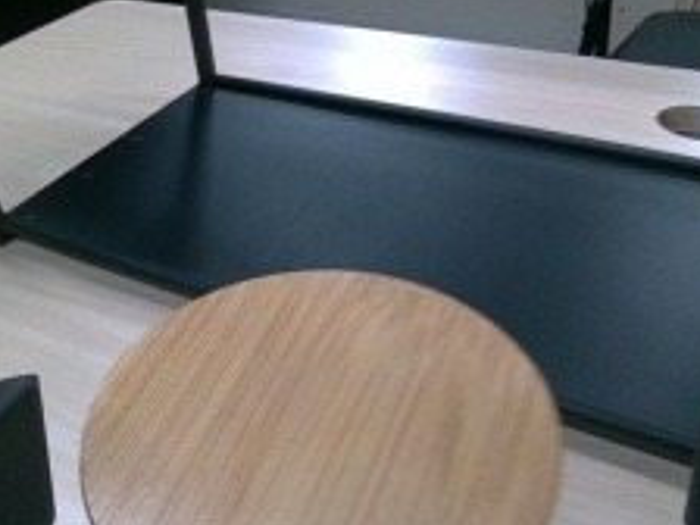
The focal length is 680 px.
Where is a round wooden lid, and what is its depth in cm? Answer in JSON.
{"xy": [323, 439], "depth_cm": 9.5}
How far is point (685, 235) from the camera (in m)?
0.317
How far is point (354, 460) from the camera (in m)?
0.092
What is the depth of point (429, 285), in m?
0.302
